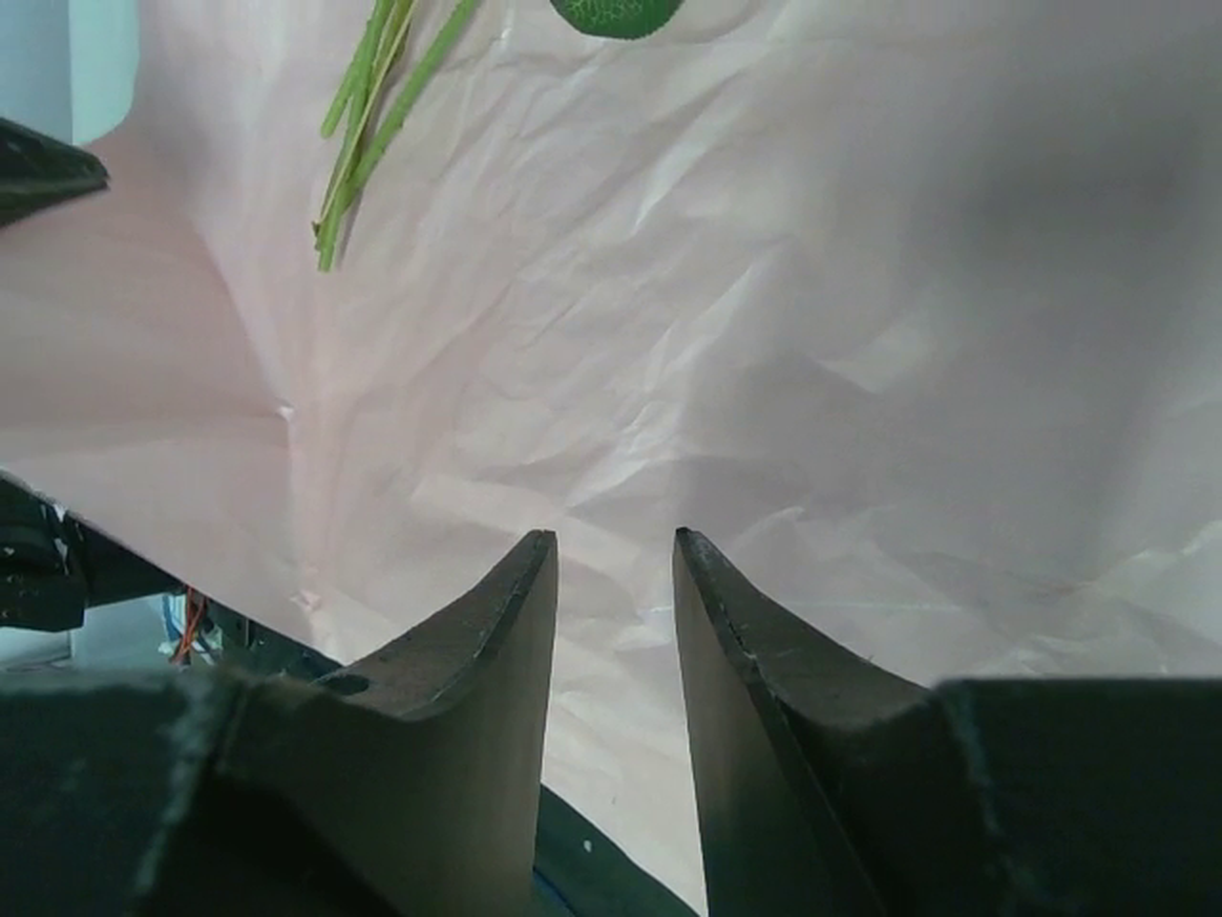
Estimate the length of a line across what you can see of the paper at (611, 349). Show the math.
Physical span ≈ 25.9 cm
Edges: (611, 42), (611, 835)
Span in the image = 835 - 42 = 793 px
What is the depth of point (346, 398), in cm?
35.2
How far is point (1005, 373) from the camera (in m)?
0.165
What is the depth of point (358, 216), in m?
0.332
